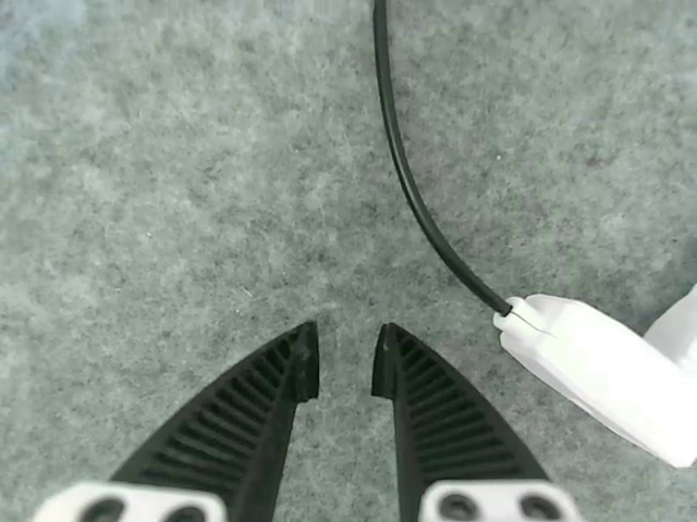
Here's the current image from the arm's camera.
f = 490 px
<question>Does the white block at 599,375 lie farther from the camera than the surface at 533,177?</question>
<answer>Nope</answer>
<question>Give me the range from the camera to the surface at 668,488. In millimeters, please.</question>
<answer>151 millimeters</answer>
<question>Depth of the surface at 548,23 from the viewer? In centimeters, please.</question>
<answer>14.6 centimeters</answer>
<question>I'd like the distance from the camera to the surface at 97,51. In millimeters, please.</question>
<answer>133 millimeters</answer>
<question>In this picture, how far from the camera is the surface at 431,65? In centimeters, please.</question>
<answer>14.2 centimeters</answer>
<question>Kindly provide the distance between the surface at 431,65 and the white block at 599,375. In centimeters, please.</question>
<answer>9.5 centimeters</answer>
